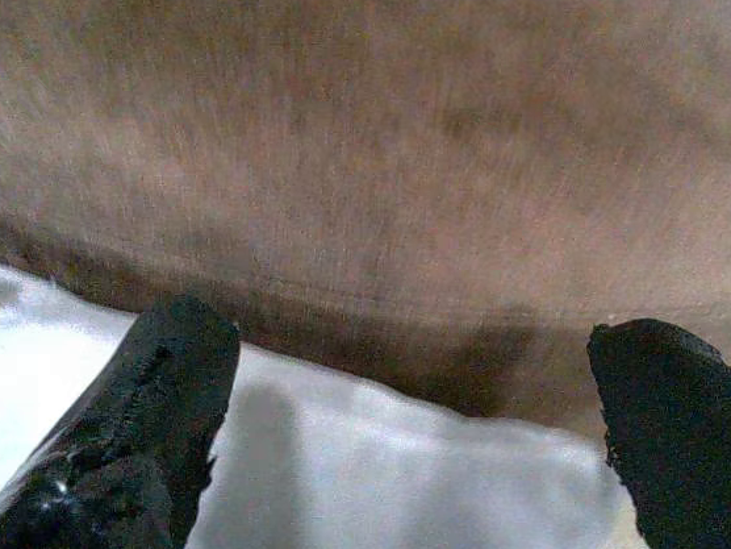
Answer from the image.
Q: What distance is the surface at x=326, y=194 from the camera at? Give it in centimeters.
A: 16cm.
Q: What distance is the surface at x=590, y=88 from the camera at? Give it in centimeters.
A: 18cm.
Q: What distance is the surface at x=640, y=262 from the camera at? Give it in centimeters.
A: 16cm.
Q: What distance is the surface at x=324, y=109 from the camera at? Give it in centimeters.
A: 16cm.
